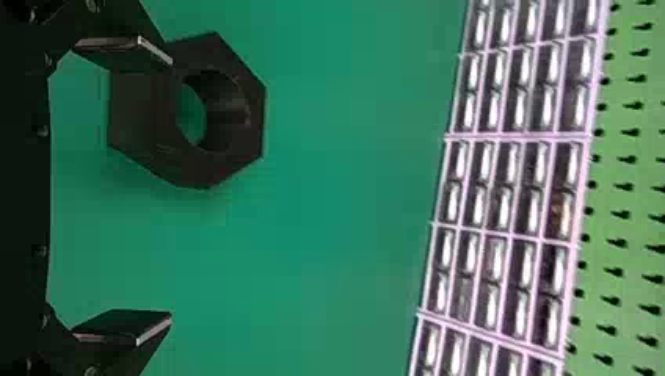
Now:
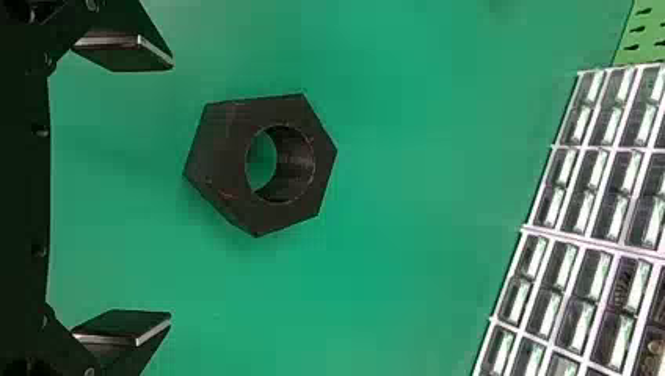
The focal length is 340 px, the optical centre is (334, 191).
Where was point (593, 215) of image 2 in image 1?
[501, 111]
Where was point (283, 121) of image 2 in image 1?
[204, 63]
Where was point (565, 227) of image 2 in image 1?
[481, 127]
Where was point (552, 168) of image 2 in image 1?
[462, 76]
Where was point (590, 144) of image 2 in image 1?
[491, 47]
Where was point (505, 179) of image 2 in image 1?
[424, 93]
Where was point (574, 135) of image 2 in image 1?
[477, 40]
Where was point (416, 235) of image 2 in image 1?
[356, 162]
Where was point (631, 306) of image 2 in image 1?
[538, 181]
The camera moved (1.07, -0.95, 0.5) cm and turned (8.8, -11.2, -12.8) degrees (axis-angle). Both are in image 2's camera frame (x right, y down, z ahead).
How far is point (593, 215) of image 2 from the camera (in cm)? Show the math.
Match in image 1: (501, 111)
Lens distortion: small
Without the rotation = (501, 111) rotated by (-8.8, 11.2, 12.8) degrees = (599, 208)
Parallax in y = 208 − 215 = -7 px, too small to triangulate
Depth ≈ 52.1 cm
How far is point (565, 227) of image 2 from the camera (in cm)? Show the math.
Match in image 1: (481, 127)
Lens distortion: small
Without the rotation = (481, 127) rotated by (-8.8, 11.2, 12.8) degrees = (572, 221)
Parallax in x = 572 − 565 = 7 px, too small to triangulate
Depth ≈ 54.1 cm
